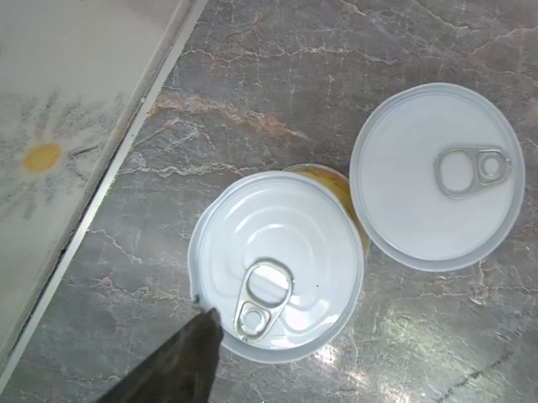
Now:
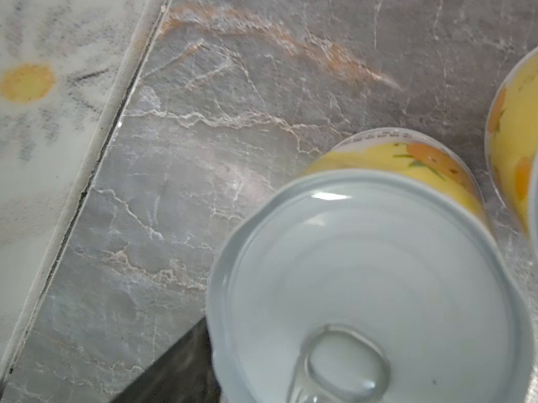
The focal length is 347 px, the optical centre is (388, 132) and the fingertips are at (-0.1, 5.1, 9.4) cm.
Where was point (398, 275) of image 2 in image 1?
[295, 228]
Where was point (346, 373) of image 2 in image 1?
[268, 290]
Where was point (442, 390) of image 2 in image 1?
[322, 290]
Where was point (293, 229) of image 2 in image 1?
[237, 211]
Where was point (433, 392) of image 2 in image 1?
[317, 292]
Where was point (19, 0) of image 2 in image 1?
[50, 101]
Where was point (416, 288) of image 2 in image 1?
[306, 235]
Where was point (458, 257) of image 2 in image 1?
[326, 215]
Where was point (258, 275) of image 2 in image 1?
[217, 241]
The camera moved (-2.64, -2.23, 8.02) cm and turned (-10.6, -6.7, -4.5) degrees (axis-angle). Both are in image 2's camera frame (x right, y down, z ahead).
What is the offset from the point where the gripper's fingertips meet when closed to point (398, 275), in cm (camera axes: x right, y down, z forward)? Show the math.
Same point in image 1: (295, 228)
Lens distortion: small
With the camera's turn undone = (295, 228) rotated by (10.6, 6.7, 4.5) degrees = (335, 155)
Parallax in y = 155 - 275 = -120 px
Pixels from centre = 155 - 132 = 23 px
Depth = (focal length * move down - pixels from centre * move ahead) / parallax = (347 * (-2.23) - 23 * 8.02) / (-120) = (-773.81 - 184.46) / (-120) = -958.27 / (-120) = 8.0 cm
Right of the camera ~ 0.2 cm
Down from the camera ~ 3.1 cm
From the fingertips = (right, down, depth) - fingertips = (0.2, 3.1, 8.0) - (-0.1, 5.1, 9.4) = (0.3, -2.0, -1.4) cm
Between the fingers? no
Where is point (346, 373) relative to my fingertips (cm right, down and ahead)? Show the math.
Same point in image 1: (268, 290)
Lens distortion: small
With the camera's turn undone = (268, 290) rotated by (10.6, 6.7, 4.5) degrees = (309, 207)
Parallax in y = 207 - 373 = -166 px
Pixels from centre = 207 - 132 = 75 px
Depth = (focal length * move down - pixels from centre * move ahead) / parallax = (347 * (-2.23) - 75 * 8.02) / (-166) = (-773.81 - 601.5) / (-166) = -1375.31 / (-166) = 8.3 cm
Right of the camera ~ -1.0 cm
Down from the camera ~ 5.4 cm
From the fingertips = (right, down, depth) - fingertips = (-1.0, 5.4, 8.3) - (-0.1, 5.1, 9.4) = (-0.9, 0.3, -1.1) cm
Between the fingers? yes
